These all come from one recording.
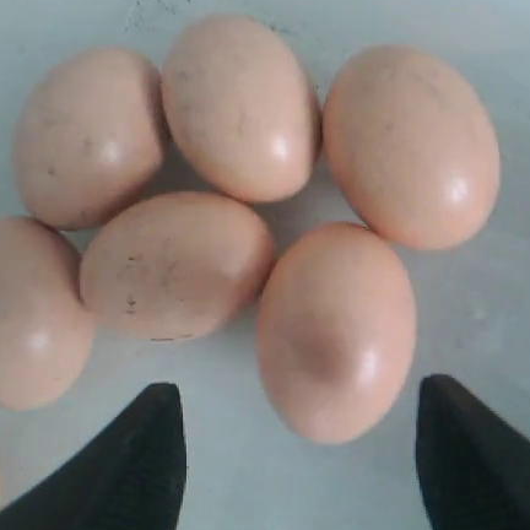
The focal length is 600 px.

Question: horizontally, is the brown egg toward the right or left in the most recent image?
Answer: right

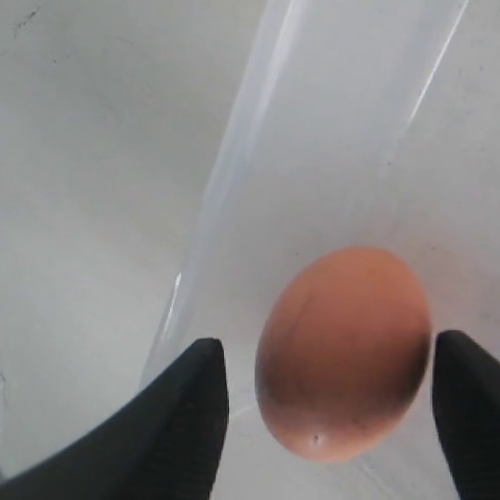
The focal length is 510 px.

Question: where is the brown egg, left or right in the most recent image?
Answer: right

